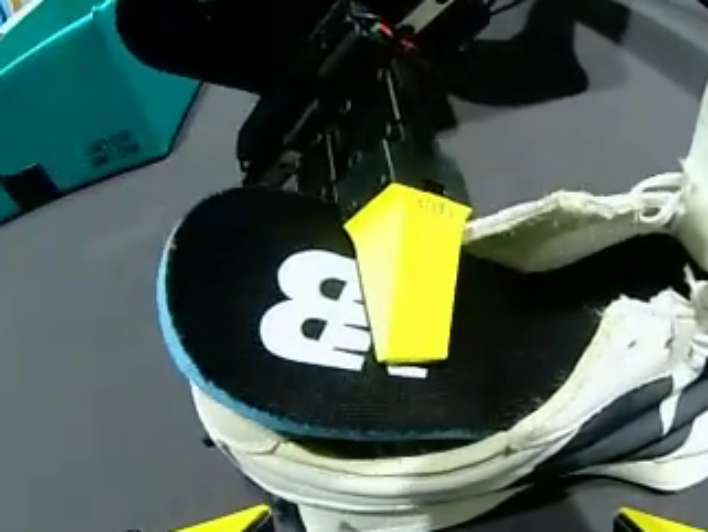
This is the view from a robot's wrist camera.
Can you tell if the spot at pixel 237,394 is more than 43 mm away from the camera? yes
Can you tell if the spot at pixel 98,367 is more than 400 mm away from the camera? no
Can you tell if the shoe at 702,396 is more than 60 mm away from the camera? yes
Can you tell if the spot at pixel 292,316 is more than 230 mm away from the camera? no
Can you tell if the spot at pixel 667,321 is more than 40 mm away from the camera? yes
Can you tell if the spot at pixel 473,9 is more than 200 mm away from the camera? no
